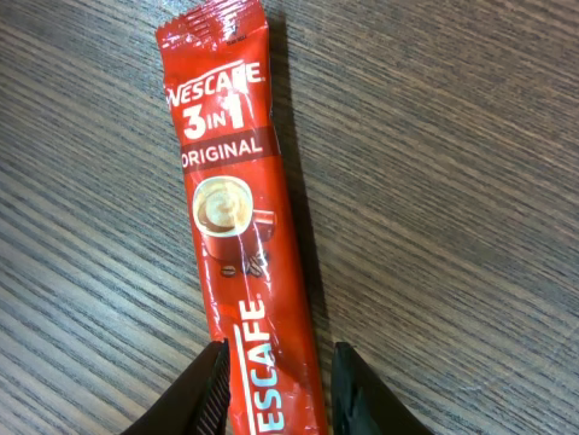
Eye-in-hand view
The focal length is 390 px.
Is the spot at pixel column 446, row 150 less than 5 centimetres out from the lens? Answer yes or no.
No.
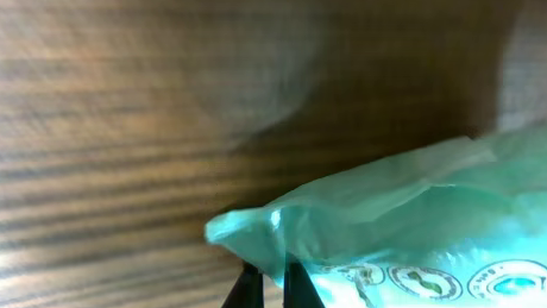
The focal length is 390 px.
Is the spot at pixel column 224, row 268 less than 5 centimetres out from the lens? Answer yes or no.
No.
